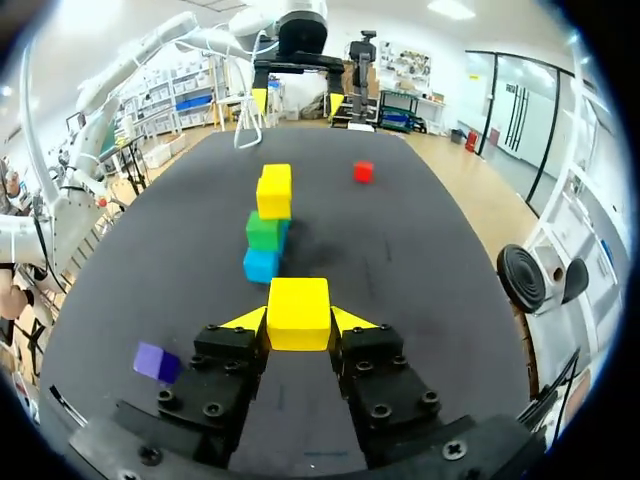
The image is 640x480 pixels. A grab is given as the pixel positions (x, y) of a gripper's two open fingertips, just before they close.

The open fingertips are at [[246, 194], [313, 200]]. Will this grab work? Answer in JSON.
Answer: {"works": true}

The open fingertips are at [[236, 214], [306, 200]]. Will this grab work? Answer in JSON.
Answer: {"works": true}

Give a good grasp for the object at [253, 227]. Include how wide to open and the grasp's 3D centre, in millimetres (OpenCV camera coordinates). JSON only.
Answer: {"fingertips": [[244, 209], [304, 215]], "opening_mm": 64, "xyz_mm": [-33, -21, 214]}

